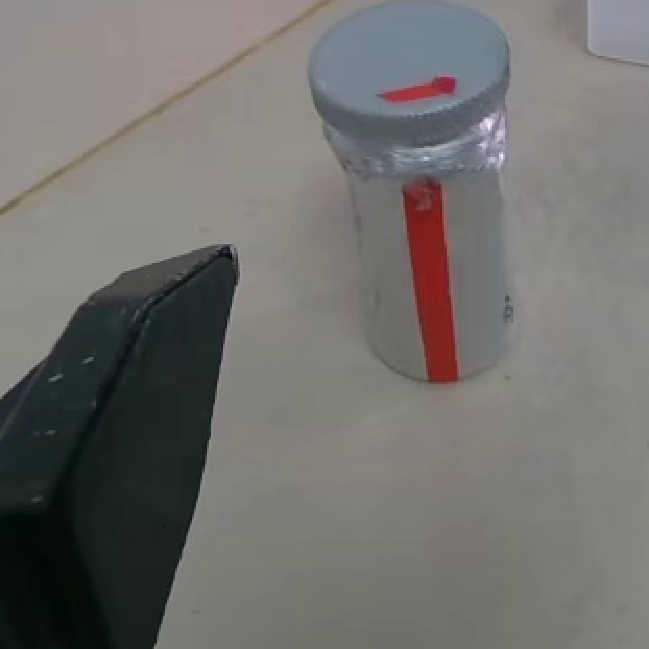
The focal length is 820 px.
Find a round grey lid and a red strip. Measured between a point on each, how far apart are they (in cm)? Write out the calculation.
Round grey lid: at (403, 71), depth: about 18.8 cm
Red strip: at (422, 197), depth: about 19.6 cm
Gap in the image plane: about 2.9 cm
Depth gap = 19.6 - 18.8 = 0.8 cm
Distance = sqrt(gap in the image plane^2 + depth gap^2) = sqrt(2.9^2 + 0.8^2) = 3.0 cm
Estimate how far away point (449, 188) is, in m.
0.195
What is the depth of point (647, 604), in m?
0.192
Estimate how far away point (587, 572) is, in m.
0.199
